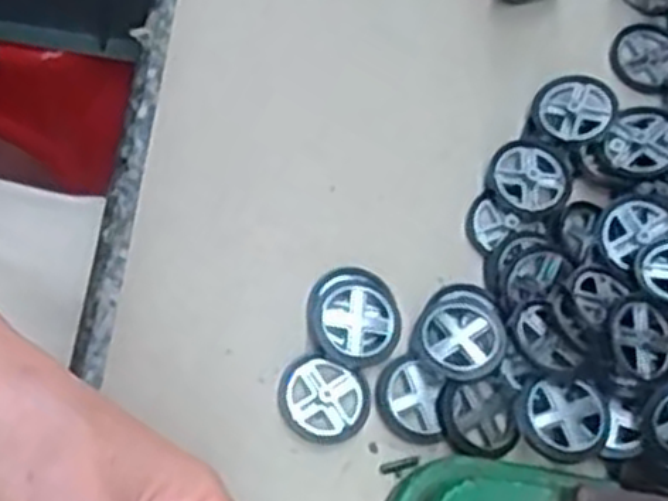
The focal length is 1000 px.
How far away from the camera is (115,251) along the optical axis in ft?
1.060

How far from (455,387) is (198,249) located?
9.2cm

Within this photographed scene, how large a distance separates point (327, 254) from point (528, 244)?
6.6cm

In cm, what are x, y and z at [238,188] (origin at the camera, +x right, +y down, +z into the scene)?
(-3.3, -2.1, 34.1)

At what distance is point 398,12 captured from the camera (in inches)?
14.92

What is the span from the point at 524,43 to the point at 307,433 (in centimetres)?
16.8

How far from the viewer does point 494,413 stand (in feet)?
1.061

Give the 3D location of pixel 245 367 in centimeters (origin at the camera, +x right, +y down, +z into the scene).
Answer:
(-2.9, 3.7, 31.8)

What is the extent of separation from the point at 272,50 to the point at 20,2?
0.931 feet

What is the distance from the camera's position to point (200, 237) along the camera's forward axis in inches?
13.07

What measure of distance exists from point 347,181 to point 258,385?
3.09 inches

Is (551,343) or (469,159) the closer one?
(551,343)

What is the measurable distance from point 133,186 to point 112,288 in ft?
0.121

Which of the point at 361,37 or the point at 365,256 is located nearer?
the point at 365,256

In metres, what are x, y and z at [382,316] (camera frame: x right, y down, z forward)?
(0.014, 0.020, 0.324)

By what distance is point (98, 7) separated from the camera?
0.566 meters

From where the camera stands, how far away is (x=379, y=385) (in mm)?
321

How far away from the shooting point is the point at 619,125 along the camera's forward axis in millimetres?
356

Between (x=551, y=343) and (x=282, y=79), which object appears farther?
(x=282, y=79)

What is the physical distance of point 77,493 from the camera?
22.7cm

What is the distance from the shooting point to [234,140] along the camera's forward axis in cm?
34.8
